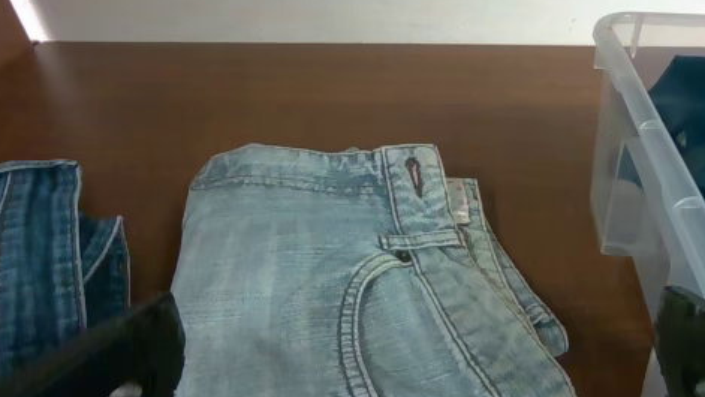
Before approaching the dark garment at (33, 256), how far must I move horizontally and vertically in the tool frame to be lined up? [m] 0.212 meters to the left / 0.099 meters down
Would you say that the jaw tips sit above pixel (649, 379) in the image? Yes
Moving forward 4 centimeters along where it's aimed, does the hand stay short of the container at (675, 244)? Yes
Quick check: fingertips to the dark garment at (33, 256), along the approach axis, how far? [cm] 13.8 centimeters
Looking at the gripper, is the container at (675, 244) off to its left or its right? Right
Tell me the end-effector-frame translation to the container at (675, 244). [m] 0.085 meters to the right / 0.028 meters down / 0.059 meters forward
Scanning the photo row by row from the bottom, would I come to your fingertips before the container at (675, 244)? Yes
